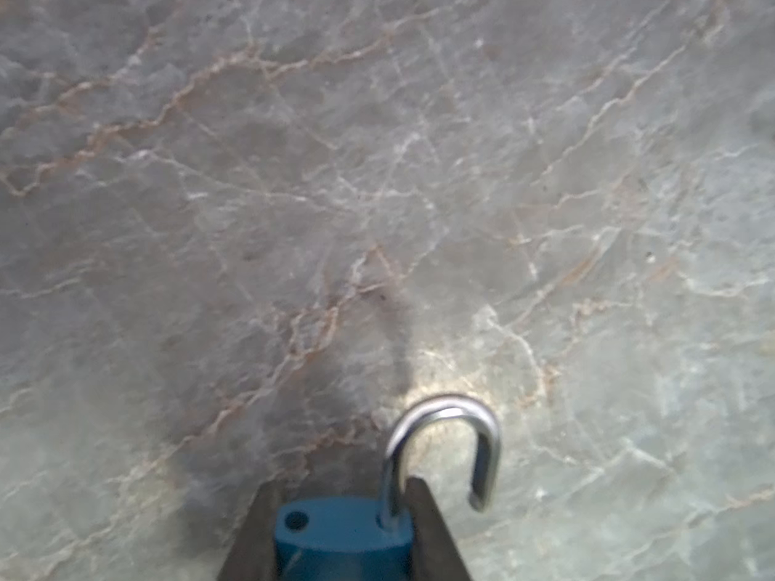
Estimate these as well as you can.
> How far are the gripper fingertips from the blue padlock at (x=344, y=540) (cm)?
2.4 cm
